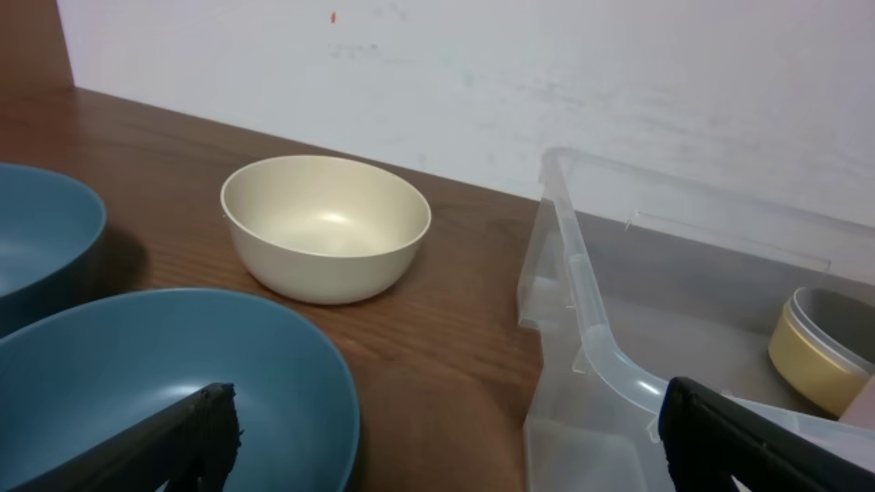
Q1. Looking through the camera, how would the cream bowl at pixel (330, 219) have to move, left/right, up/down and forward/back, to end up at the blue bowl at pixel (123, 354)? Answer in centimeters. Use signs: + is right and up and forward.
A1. -6.8, -8.8, -19.3

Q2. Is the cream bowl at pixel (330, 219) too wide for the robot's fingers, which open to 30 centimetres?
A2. No

